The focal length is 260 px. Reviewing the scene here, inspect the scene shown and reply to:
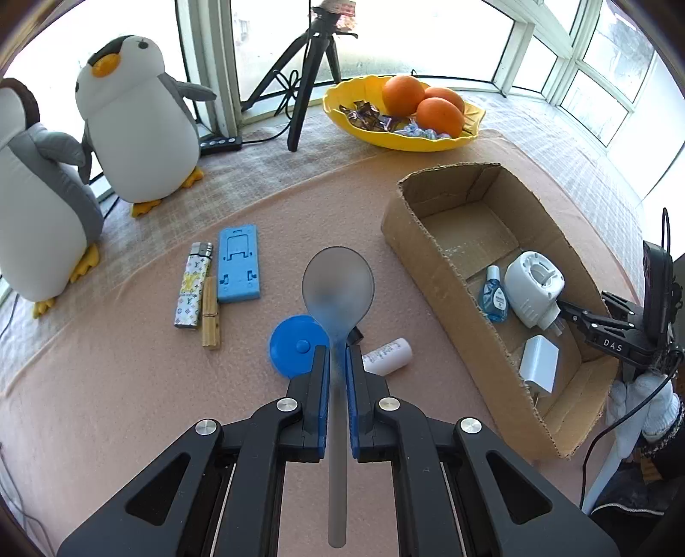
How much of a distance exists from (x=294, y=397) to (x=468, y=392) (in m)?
0.17

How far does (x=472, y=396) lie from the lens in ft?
0.61

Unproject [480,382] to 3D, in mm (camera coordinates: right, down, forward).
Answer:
(114, 78, 179)

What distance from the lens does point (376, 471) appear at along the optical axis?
0.514 feet

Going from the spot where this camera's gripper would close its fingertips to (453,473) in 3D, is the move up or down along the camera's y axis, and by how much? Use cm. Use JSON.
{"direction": "down", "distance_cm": 2.2}

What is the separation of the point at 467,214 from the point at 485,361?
177mm

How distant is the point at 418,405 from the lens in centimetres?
18.2

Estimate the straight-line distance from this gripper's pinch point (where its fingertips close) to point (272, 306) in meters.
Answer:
0.10

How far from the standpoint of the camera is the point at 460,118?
0.30 m

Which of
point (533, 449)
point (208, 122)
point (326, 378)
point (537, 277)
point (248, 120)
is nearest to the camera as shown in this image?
point (326, 378)

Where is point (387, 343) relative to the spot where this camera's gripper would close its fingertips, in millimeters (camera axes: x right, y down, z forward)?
(37, 9, 60)

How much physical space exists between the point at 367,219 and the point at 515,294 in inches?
6.34

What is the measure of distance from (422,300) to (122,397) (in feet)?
0.93

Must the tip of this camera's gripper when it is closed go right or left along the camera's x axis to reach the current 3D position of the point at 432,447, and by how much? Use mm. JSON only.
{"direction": "right", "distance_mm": 26}

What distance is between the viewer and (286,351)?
0.594 feet

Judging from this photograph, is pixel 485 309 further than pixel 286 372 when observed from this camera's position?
Yes

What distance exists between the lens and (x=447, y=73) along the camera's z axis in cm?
48.8

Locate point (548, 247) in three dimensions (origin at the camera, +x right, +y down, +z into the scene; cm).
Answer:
(23.3, -4.2, 22.1)

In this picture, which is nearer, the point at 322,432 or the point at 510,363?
the point at 322,432

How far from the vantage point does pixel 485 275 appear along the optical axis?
0.23 meters

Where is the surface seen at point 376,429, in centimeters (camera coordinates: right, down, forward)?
(1.2, 4.4, 7.2)

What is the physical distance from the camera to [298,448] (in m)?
0.07

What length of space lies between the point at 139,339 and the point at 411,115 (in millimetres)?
460

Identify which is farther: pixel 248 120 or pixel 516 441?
pixel 248 120

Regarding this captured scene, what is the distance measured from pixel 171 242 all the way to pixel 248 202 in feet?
0.31

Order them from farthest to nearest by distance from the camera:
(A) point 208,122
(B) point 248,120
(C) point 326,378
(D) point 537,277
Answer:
(B) point 248,120 > (A) point 208,122 > (D) point 537,277 > (C) point 326,378

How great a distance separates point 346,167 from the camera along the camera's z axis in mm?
294
